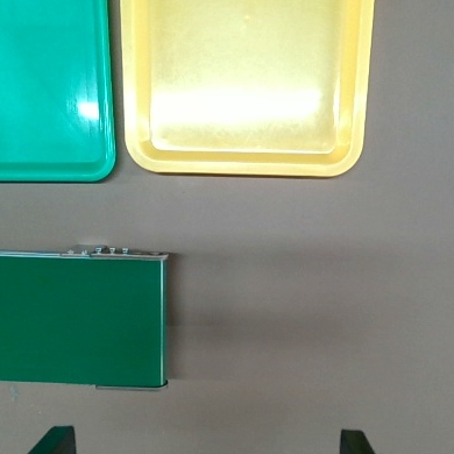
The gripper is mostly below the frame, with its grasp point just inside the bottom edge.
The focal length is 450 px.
how far up or down should you move the gripper, in its own frame, to line up on the yellow tray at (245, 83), in m?
To bring the jaws onto the yellow tray vertically in the wrist view, the gripper should travel 0.238 meters up.
From the wrist camera view, is the yellow tray on the gripper's left side? (yes/no)
No
Along the gripper's pointing direction, would the yellow tray lie beyond a 0.2 meters advance? (yes/no)
Yes
